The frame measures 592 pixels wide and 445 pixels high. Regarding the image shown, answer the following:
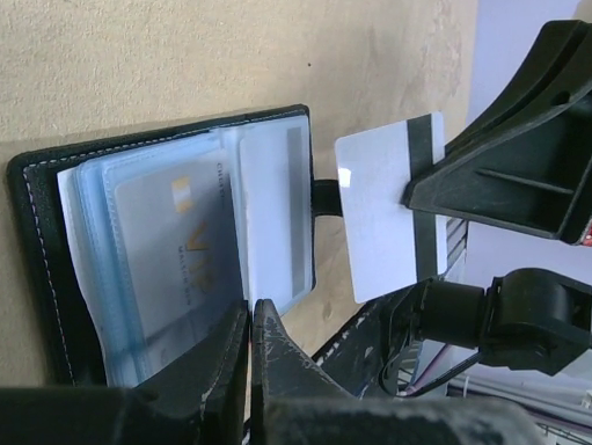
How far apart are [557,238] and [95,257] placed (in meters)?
0.209

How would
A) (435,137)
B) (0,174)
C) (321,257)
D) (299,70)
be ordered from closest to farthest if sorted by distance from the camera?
(0,174) < (435,137) < (299,70) < (321,257)

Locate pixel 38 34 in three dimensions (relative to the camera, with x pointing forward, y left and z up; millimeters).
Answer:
(113, 66, 48)

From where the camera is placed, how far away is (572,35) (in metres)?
0.220

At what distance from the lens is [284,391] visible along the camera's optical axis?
3.3 centimetres

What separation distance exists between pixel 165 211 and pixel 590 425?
78.5cm

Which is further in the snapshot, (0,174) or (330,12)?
(330,12)

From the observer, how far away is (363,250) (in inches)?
8.43

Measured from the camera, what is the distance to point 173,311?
0.149 metres

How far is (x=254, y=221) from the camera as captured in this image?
0.620 ft

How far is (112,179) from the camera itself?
0.123m

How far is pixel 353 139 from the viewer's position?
0.195 m

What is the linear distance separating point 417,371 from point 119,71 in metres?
0.444

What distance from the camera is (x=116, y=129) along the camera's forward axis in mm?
137

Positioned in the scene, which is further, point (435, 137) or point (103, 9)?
point (435, 137)

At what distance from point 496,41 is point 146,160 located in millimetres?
640

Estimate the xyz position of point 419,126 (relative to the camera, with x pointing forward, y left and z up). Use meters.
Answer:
(0.203, -0.055, 0.042)

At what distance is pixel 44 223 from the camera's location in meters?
0.112

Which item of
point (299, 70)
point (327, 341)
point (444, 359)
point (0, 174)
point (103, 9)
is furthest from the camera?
point (444, 359)

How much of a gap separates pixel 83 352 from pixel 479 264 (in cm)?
70.3

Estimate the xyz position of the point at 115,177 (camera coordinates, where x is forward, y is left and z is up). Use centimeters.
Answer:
(12.4, 5.0, 1.2)

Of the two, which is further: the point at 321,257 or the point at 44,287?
the point at 321,257

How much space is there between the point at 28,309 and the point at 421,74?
38.9cm
